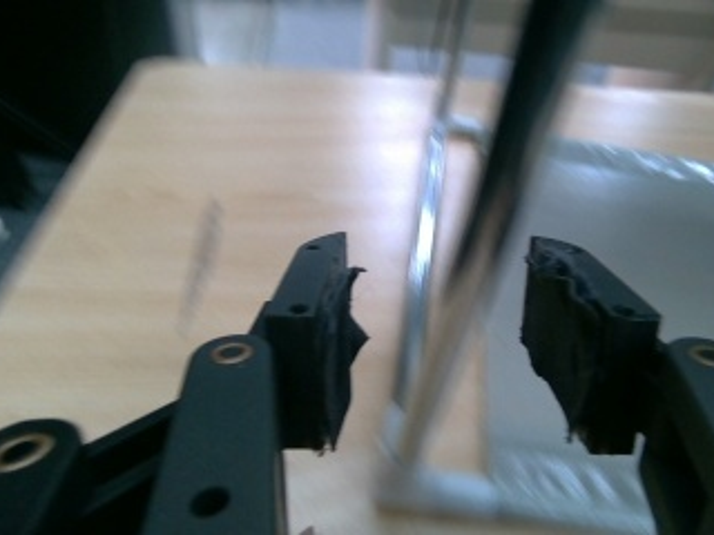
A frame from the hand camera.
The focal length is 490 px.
Question: Where along the depth axis is the surface at <277, 241>, counting from the camera? Tell me briefly.
Answer: Depth: 23.8 cm.

Question: What depth does the camera see the surface at <208, 255> at? Tell me briefly.
Answer: Looks like 22.7 cm.

Question: Distance from camera to the surface at <630, 152>: does it exceed 18 cm?
Answer: yes

